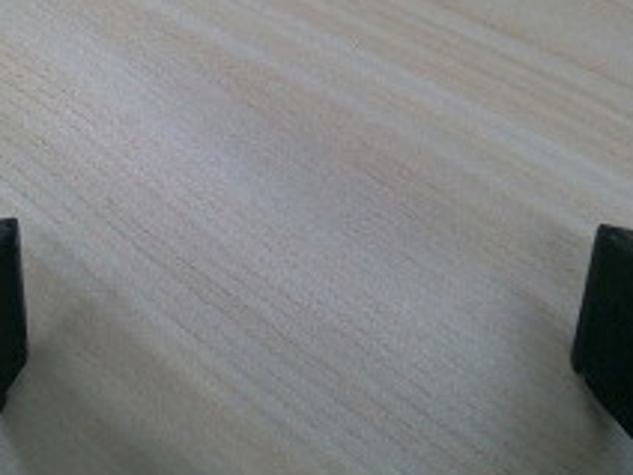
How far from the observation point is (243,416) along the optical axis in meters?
0.10

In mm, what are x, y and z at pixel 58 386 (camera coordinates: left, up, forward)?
(41, -24, 99)

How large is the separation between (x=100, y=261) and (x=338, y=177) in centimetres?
4.5

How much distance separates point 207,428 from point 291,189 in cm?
4.4

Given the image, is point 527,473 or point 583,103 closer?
point 527,473

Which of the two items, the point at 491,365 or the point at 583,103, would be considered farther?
the point at 583,103

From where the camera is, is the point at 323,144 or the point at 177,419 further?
the point at 323,144

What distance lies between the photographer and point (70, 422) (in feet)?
0.32

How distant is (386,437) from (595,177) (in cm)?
6.3

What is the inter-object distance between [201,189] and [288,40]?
0.128 ft

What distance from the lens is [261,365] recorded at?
0.10 meters

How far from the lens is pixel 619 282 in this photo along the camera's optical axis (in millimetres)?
87

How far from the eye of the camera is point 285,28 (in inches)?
5.26

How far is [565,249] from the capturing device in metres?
0.12

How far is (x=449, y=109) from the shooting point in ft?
0.43

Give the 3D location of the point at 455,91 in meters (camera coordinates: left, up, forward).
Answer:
(-0.027, 0.029, 0.132)

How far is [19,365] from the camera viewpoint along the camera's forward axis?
0.10m

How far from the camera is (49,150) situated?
0.379ft

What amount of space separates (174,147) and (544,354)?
7.3 cm

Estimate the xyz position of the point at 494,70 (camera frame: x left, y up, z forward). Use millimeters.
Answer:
(-36, 34, 135)

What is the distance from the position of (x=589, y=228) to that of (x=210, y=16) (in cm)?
8.4
